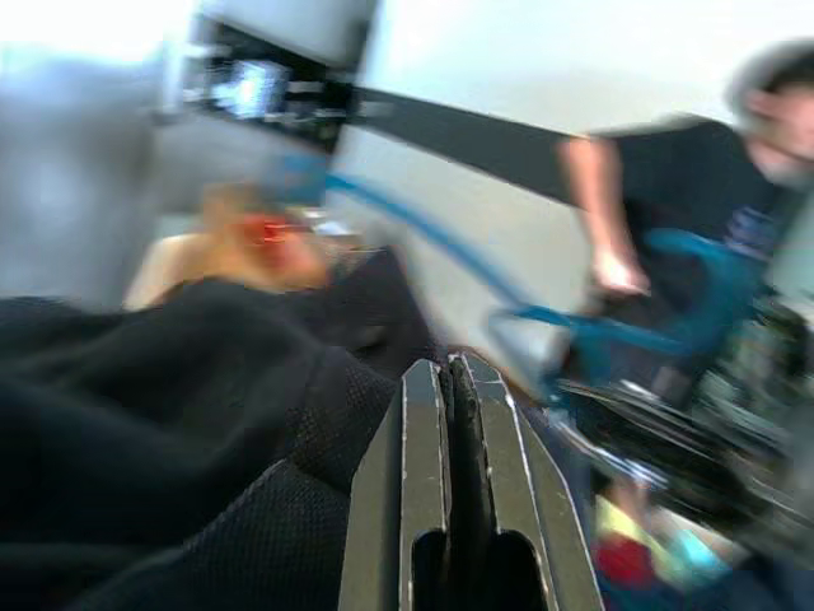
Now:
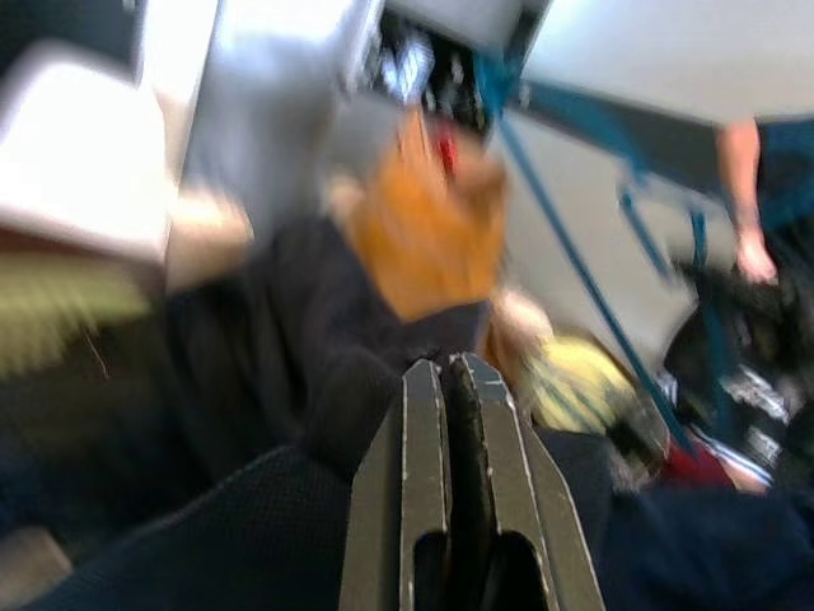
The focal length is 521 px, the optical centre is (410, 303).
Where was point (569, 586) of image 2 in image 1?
on the gripper
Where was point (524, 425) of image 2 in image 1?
on the gripper
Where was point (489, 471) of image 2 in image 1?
on the gripper
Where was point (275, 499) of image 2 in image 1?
on the gripper
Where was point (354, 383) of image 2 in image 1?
on the gripper
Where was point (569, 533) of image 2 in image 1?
on the gripper
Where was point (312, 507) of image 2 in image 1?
on the gripper
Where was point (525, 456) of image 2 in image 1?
on the gripper
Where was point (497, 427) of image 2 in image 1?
on the gripper
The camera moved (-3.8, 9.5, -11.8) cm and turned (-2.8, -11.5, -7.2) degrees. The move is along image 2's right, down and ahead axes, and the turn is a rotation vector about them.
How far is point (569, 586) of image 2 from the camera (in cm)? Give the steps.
Match in image 1: it moves with the camera, so can't triangulate
Depth ≈ 5.8 cm
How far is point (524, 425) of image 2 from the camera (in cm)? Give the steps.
Match in image 1: it moves with the camera, so can't triangulate
Depth ≈ 7.6 cm
